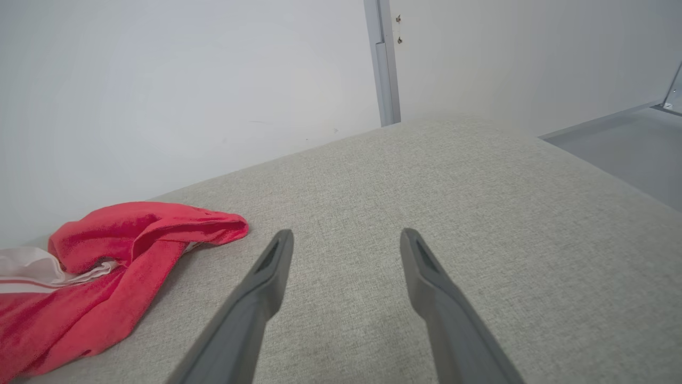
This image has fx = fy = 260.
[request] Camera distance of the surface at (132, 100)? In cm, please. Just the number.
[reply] 45
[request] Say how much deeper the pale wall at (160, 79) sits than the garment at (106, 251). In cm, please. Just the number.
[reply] 22
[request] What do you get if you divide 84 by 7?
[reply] Dividing 84 by 7 gives 12.
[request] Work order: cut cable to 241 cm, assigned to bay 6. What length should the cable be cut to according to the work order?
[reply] The cable should be cut to 241 cm.
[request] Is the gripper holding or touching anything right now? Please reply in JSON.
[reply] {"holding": null, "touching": null}
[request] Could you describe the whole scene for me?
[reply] Two dark gripper fingers reach in from the bottom of the view over a grey, woven-looking surface. A crumpled red and white cloth lies at the left, and the rest of the surface in view is mostly bare. Pale walls or panels stand behind it, with a grey vertical strip between them and a grey area beyond the surface at the right.
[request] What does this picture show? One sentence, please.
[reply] An open two-fingered gripper faces a grey fabric-like surface with a crumpled piece of cloth lying on the left.
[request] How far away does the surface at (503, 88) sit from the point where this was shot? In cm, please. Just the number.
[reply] 66
